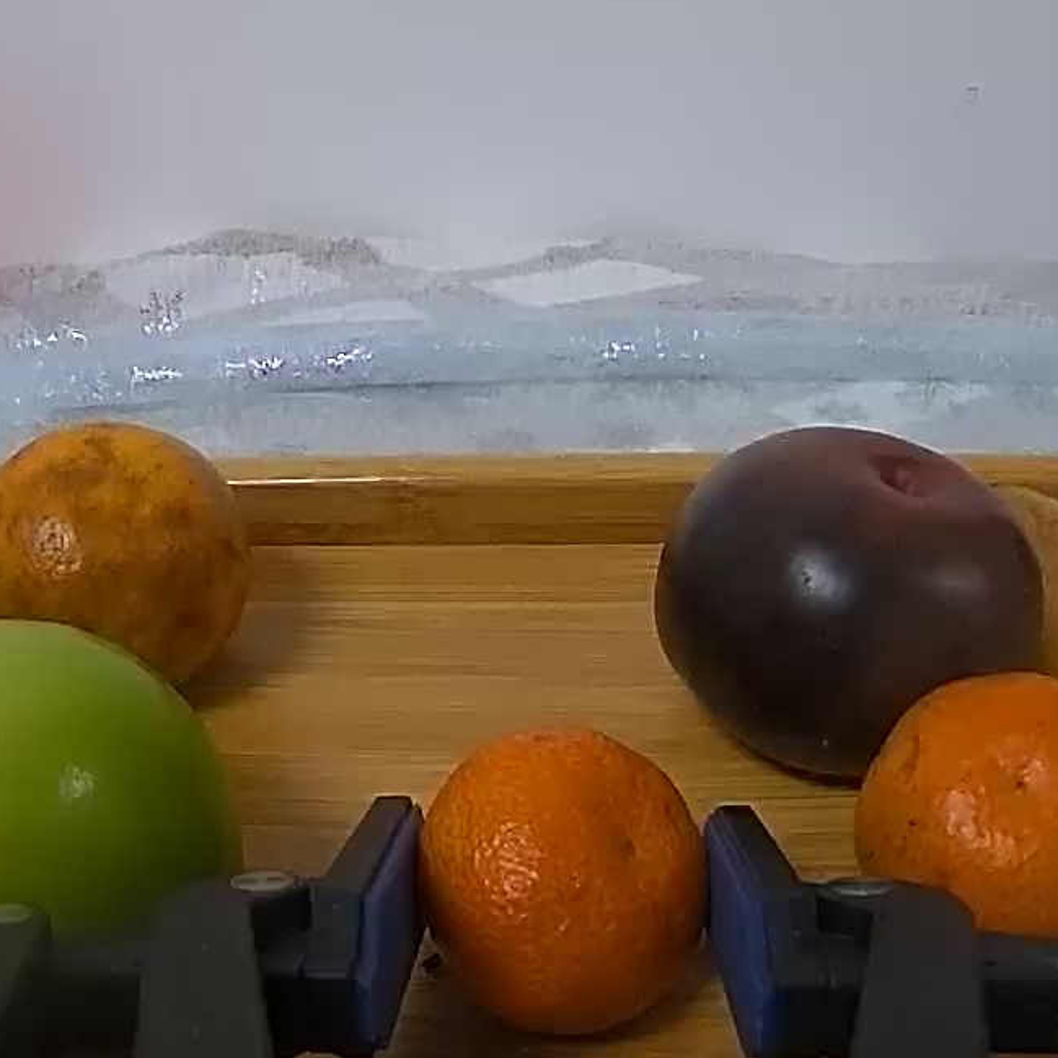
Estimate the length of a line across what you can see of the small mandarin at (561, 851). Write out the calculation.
Real span ≈ 4.0 cm
Edges: (561, 727), (561, 1037)
Apparent span = 1037 - 727 = 310 px
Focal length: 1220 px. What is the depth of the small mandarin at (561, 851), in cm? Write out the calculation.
Distance from the camera = focal length * real span / apparent span = 1220 * 4.0 / 310 = 15.7 cm
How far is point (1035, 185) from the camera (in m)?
0.551
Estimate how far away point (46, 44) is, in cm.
54.2
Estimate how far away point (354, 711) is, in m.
0.217
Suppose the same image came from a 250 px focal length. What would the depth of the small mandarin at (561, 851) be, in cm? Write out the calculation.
Distance from the camera = focal length * real span / apparent span = 250 * 4.0 / 310 = 3.2 cm
